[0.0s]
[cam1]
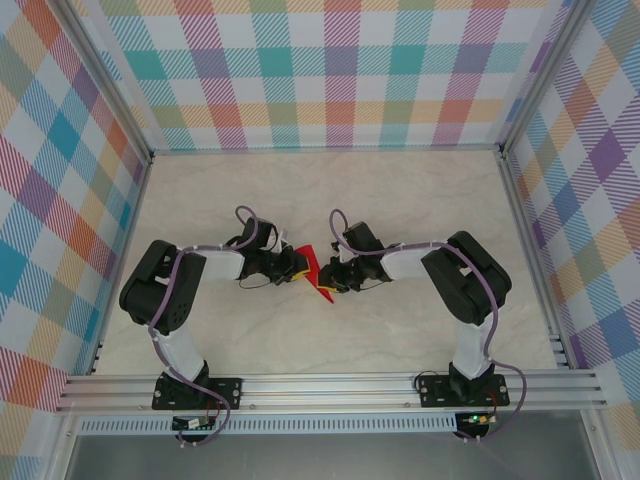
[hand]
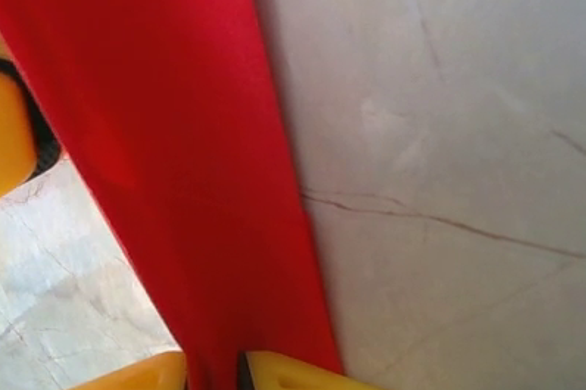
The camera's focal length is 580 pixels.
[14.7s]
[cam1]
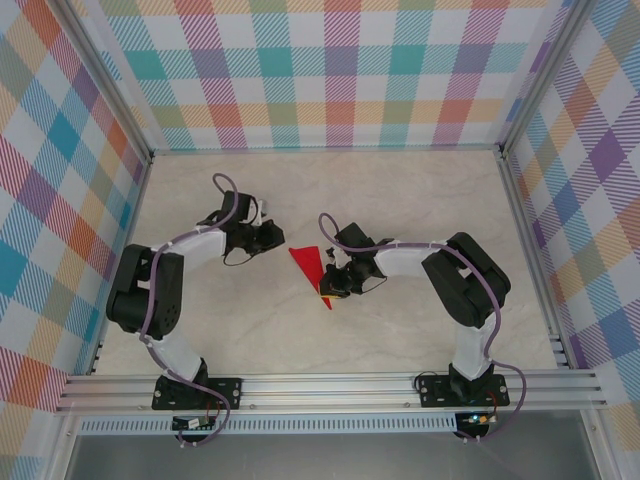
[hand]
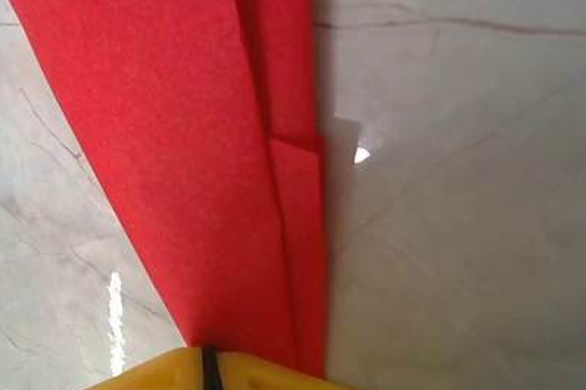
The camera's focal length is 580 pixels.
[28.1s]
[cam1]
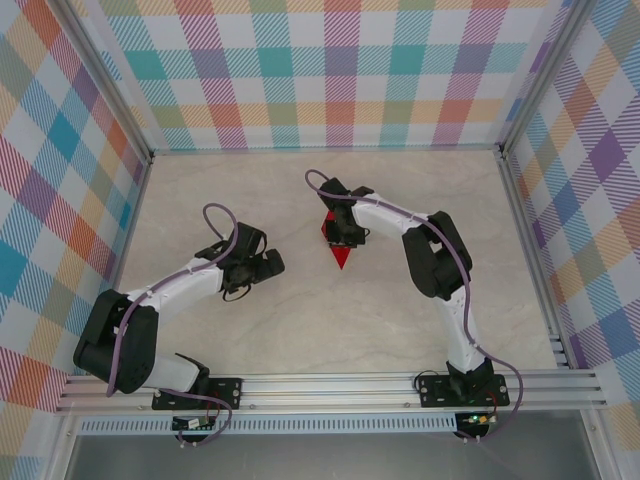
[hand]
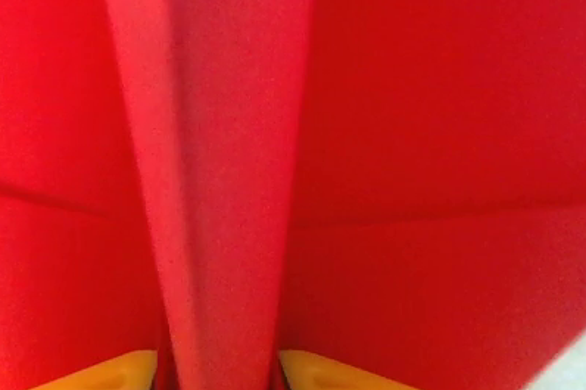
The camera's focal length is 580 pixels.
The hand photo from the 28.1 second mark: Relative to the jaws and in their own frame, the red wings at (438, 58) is 29 millimetres right, 51 millimetres up and 8 millimetres forward.
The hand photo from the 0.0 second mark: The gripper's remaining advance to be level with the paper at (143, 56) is 6 millimetres.
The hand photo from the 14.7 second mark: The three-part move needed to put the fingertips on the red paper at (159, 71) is 8 millimetres left, 50 millimetres up and 2 millimetres forward.
